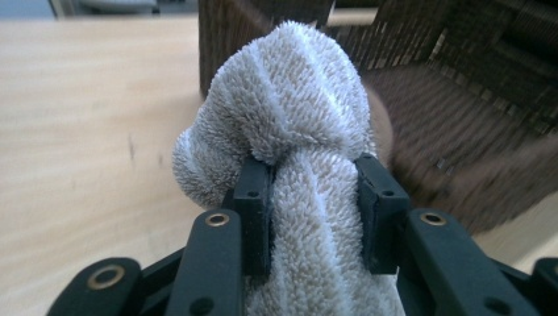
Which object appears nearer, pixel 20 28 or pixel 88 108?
pixel 88 108

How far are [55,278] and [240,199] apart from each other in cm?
16.2

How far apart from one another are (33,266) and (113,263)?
16.0 cm

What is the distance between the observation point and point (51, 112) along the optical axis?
25.8 cm

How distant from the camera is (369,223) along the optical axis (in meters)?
0.079

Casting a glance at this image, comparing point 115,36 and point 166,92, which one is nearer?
point 166,92

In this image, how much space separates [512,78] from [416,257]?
44.3 centimetres

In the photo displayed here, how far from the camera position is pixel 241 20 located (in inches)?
7.36

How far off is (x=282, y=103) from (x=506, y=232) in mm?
271

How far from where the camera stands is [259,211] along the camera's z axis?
0.075 metres

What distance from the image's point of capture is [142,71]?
1.075 ft

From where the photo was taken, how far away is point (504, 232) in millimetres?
250

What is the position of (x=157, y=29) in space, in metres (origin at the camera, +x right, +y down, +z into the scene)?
(-0.174, -0.184, 0.408)

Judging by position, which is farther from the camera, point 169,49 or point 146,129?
point 169,49

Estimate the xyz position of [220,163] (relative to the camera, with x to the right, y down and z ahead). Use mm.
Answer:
(-22, 3, 109)

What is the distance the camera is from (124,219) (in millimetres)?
199

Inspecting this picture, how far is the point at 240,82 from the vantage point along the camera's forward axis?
0.307 feet
